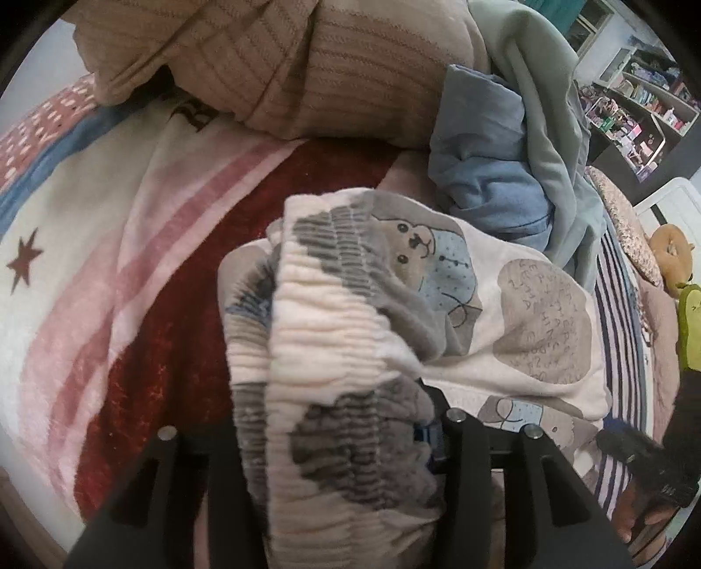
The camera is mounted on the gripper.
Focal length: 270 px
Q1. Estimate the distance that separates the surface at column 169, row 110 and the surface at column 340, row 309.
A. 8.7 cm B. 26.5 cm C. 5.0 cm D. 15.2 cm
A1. B

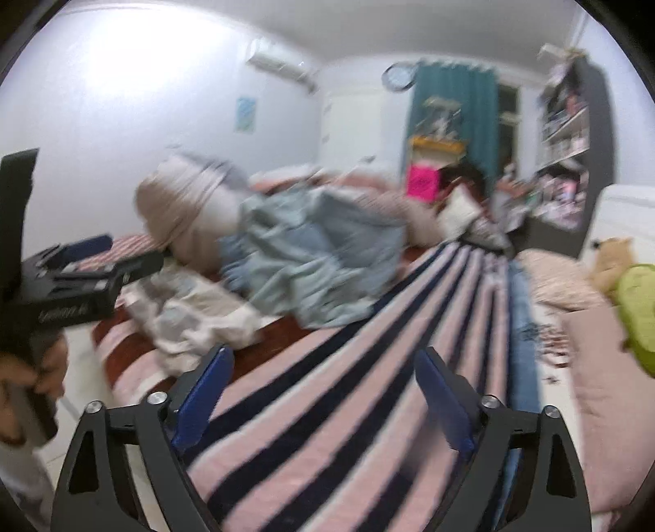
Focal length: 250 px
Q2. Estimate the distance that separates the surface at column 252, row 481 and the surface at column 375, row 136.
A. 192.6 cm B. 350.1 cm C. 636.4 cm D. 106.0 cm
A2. B

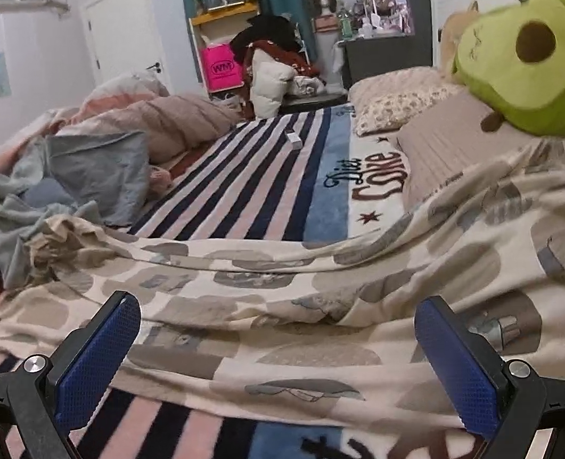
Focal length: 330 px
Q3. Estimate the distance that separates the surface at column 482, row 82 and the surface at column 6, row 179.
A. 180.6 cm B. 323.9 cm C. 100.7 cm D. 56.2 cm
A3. C

